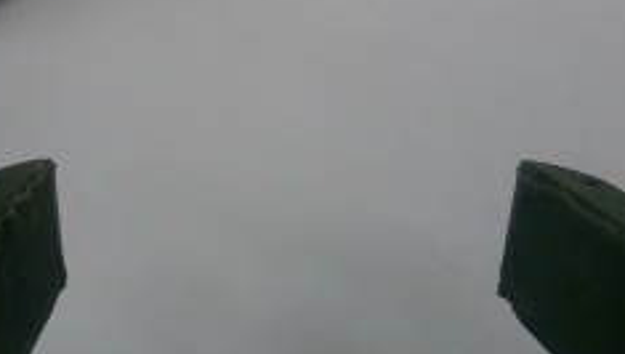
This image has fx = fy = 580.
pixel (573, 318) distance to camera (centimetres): 9
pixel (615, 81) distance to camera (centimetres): 25
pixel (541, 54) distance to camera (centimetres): 26
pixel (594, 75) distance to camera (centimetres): 25
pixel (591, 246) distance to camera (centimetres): 8
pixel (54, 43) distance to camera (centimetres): 25
